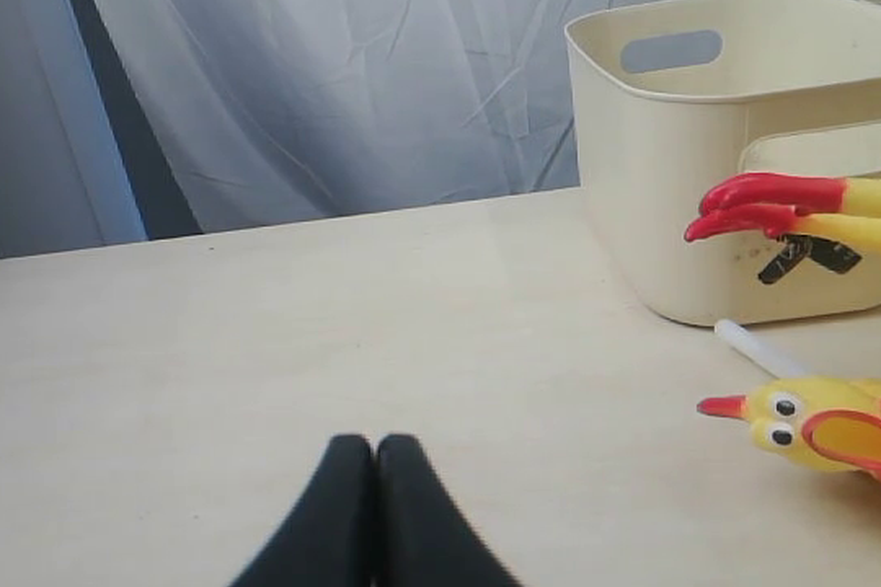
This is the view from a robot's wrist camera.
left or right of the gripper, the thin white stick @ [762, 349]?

right

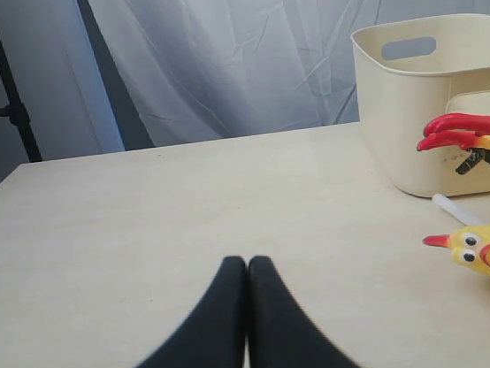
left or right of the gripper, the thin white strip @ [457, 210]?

right

